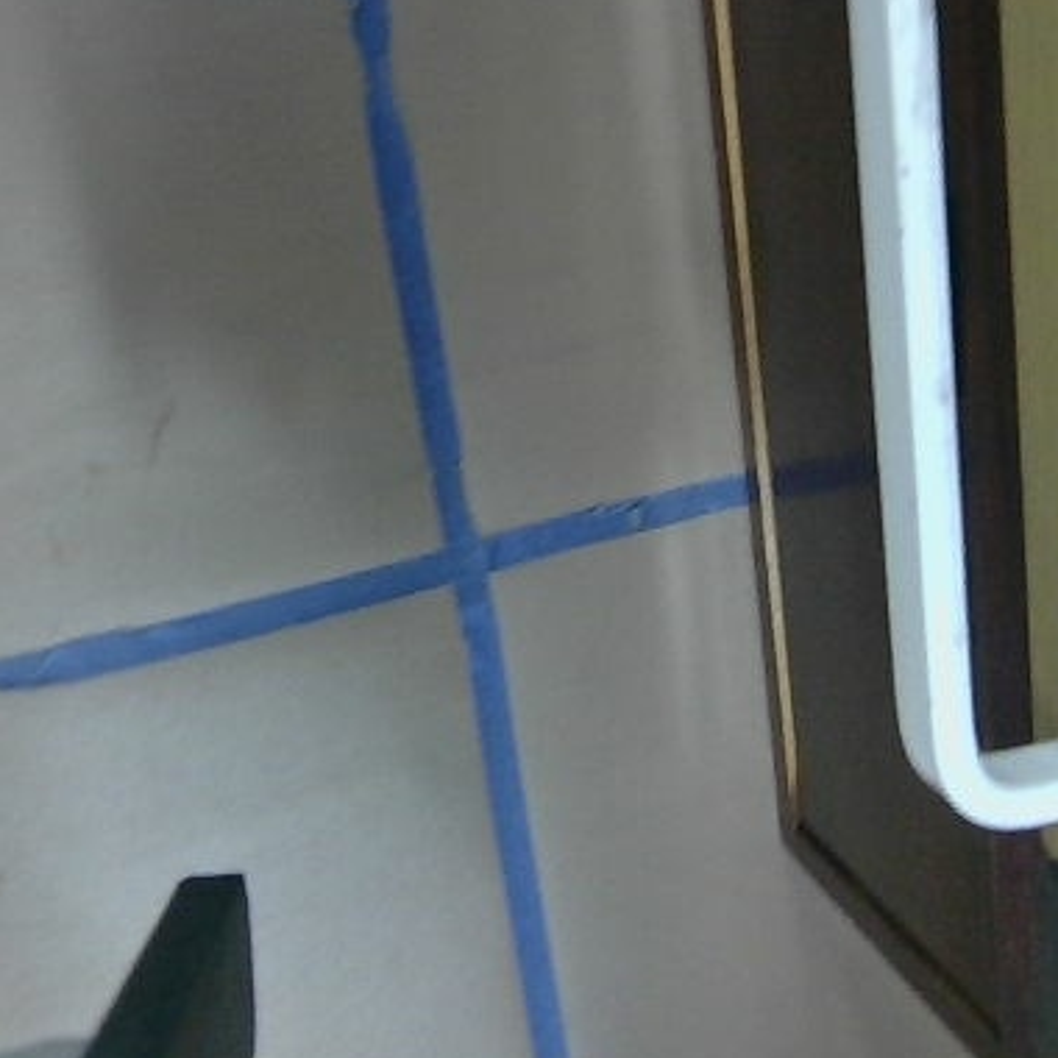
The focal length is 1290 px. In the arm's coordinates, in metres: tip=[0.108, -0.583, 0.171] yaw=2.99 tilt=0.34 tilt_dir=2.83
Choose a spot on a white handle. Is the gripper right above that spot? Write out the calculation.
White handle: pixel (903, 293)
Where the gripper would land: (354, 557)
Gap right in the image ≈ 0.066 m
Gap up in the image ≈ 0.071 m
Image right, in the arm's axes = (cos(yaw), sin(yaw)) = (cos(2.99), sin(2.99)) = (-0.989, 0.151)
Image up, in the arm's axes = (-sin(yaw), cos(yaw)) = (-0.151, -0.989)
Move = gap right × image right + gap up × image up = 0.066 × (-0.989, 0.151) + 0.071 × (-0.151, -0.989) = (-0.076, -0.060) m
Target = tip + move = (0.108, -0.583) + (-0.076, -0.060) = (0.032, -0.643) m
Distance to move = √((-0.076)² + (-0.060)²) = 0.097 m
Lined up (within 0.02 m)? 0.097 ≥ 0.02, so no
